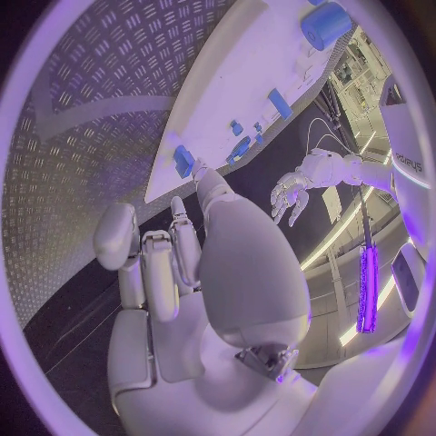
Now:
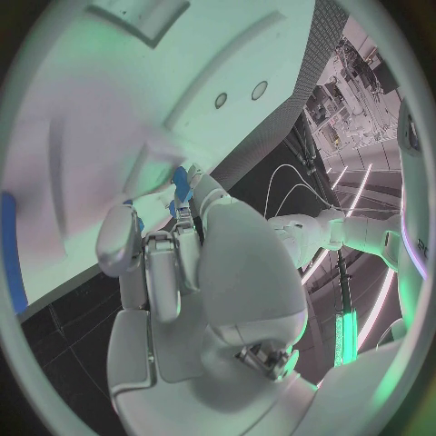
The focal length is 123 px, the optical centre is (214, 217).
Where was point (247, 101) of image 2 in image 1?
[304, 84]
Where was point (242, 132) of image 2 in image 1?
[297, 96]
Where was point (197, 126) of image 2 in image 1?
[290, 93]
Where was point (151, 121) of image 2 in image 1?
[283, 89]
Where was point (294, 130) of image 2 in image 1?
[322, 93]
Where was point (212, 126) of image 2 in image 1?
[292, 94]
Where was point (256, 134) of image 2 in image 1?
[301, 97]
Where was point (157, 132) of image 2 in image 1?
[282, 93]
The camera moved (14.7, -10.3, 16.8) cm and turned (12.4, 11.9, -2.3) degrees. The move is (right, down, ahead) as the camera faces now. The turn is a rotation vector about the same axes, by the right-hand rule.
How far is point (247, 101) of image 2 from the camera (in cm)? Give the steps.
Match in image 1: (304, 84)
Lens distortion: too large to triangulate
Depth by eye: about 10.5 cm
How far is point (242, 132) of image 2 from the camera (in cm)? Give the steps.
Match in image 1: (297, 96)
Lens distortion: too large to triangulate
Depth by eye: about 17.0 cm
